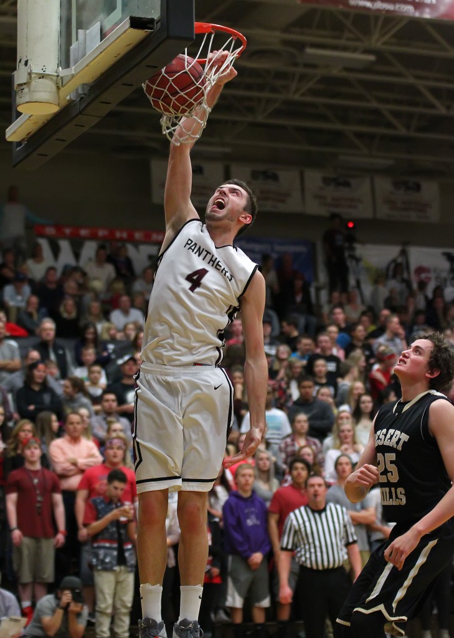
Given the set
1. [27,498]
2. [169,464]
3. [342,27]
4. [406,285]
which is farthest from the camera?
[406,285]

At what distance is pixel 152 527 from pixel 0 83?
1439 centimetres

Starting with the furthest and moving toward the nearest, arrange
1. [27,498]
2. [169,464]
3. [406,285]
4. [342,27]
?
[406,285], [342,27], [27,498], [169,464]

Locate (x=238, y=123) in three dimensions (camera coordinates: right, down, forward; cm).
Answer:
(22, -392, 1959)

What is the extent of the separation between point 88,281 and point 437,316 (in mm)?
7108

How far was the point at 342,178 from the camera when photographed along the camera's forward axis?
68.9ft

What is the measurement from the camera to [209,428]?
16.7 feet

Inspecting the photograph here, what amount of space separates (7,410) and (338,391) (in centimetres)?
463

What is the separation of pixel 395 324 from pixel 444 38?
17.4 ft

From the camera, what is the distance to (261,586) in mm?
10039

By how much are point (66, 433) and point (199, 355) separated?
558cm

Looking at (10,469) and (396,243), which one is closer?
(10,469)

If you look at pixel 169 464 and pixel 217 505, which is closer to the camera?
pixel 169 464

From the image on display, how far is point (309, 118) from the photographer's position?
20.5m

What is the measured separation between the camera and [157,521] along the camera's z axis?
16.3ft

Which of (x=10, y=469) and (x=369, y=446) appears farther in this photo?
(x=10, y=469)

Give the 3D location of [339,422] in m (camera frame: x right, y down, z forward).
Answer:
(1.31, 1.21, 11.42)

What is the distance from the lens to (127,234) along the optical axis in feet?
61.8

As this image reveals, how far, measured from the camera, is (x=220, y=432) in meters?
5.15

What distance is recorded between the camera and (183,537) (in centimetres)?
504

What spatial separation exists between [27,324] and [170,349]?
9.25 meters

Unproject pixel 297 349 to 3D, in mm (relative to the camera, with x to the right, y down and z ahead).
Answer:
(1098, 471, 15281)

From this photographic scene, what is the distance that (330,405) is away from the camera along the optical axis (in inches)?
480
